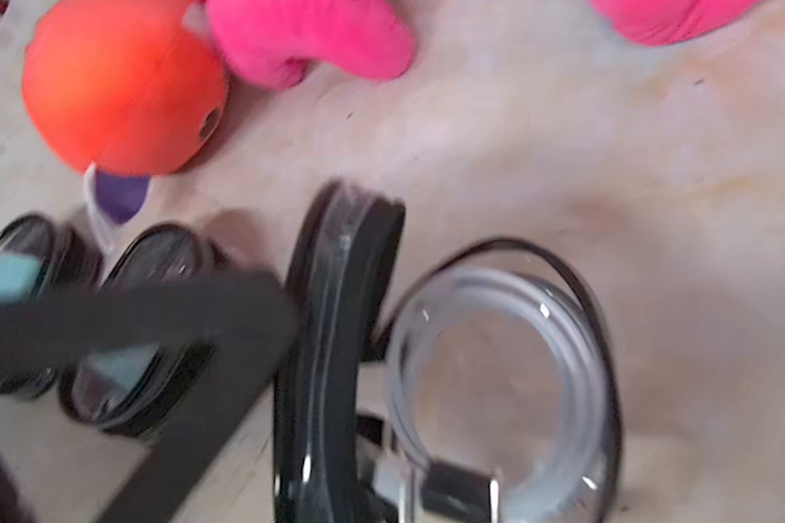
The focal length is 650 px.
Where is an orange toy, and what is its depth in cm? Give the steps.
Location: (124, 78)
Edges: (23, 76), (208, 40)
Size in pixels = √((208 − 23)² + (76 − 40)²) = 188 px
True size ≈ 9.7 cm
Depth = focal length × true size / size in pixels = 650 × 9.7 / 188 = 33.5 cm
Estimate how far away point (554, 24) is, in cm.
32.3
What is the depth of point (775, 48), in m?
0.266
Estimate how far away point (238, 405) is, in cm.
12.6
